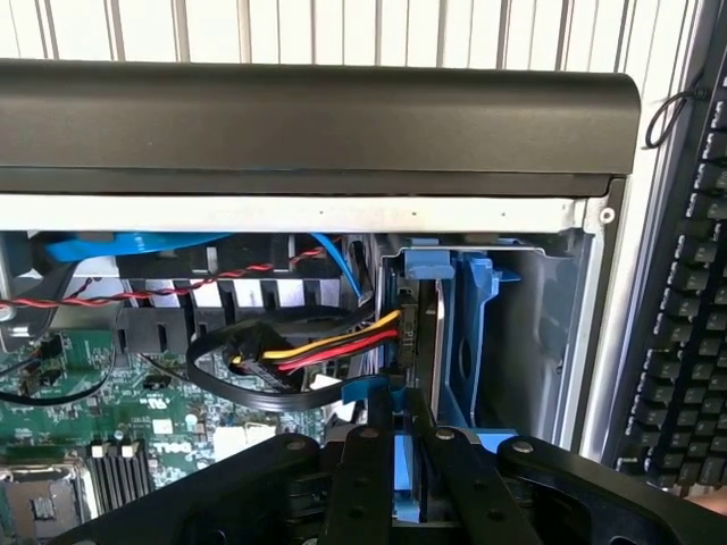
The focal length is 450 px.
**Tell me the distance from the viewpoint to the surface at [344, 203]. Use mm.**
~137 millimetres

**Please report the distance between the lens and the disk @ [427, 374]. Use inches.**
~6.9 inches

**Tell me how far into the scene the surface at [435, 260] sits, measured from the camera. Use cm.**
~15.7 centimetres

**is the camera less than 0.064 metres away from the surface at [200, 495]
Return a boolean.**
False

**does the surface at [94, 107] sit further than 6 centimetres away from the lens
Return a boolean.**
True

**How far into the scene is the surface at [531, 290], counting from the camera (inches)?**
~7.8 inches

